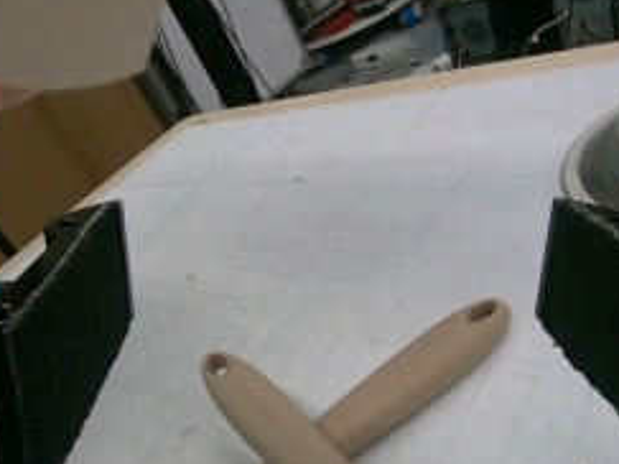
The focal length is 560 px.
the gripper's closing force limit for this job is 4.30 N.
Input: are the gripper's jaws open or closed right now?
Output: the jaws are open, with a wide gap between them.
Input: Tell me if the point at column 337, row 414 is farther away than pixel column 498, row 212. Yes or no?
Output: no
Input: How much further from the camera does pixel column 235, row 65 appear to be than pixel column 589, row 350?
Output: around 57.0 inches
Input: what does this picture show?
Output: a white tabletop with two tan utensil handles overlapping near the front, dark gripper jaws on both sides, part of a round metallic thing at the right and a cluttered room behind.
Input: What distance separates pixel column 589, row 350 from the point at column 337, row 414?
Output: around 5.8 inches
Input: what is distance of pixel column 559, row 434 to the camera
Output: around 7.8 inches
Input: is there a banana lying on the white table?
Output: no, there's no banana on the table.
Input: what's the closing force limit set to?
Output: 4.30 N
